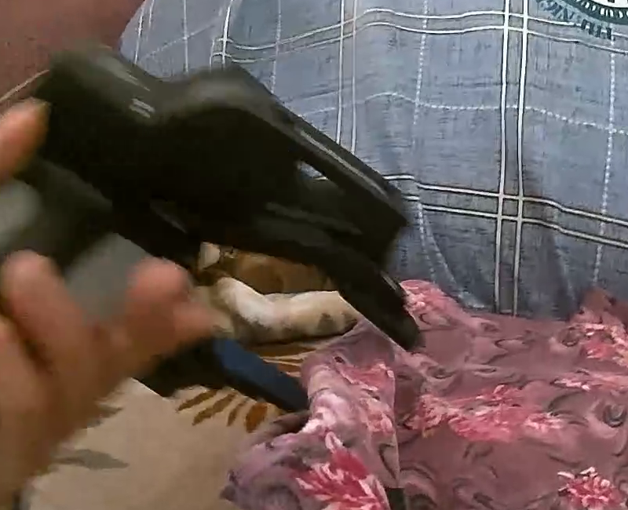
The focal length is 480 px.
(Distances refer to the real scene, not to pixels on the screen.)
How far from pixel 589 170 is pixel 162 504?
31.7 centimetres

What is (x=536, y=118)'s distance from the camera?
293 millimetres

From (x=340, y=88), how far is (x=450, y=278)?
6.57 inches

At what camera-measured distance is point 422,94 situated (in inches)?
12.88

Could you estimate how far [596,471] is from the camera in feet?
0.485

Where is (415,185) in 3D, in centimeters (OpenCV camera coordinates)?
(6.9, -5.0, 32.6)

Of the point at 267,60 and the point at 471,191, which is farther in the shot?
the point at 267,60

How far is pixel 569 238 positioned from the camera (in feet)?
0.917

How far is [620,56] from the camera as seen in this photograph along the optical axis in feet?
0.886

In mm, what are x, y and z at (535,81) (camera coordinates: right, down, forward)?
(147, -129, 295)

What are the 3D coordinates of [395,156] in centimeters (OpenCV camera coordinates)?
(5.6, -7.1, 33.3)

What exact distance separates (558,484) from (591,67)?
27.7 centimetres

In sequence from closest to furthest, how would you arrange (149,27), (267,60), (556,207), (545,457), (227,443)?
(545,457), (227,443), (556,207), (267,60), (149,27)

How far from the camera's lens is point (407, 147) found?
1.083ft

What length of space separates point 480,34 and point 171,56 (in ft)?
0.935

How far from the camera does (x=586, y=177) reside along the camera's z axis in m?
0.277

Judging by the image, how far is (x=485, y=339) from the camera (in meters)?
0.266

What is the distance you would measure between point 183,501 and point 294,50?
0.339 meters

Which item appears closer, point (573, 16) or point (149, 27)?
point (573, 16)

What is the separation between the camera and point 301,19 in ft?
1.238

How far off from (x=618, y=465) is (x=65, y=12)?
67.8 cm

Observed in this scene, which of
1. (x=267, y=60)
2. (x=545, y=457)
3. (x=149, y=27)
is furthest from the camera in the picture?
(x=149, y=27)

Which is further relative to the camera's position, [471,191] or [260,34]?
[260,34]
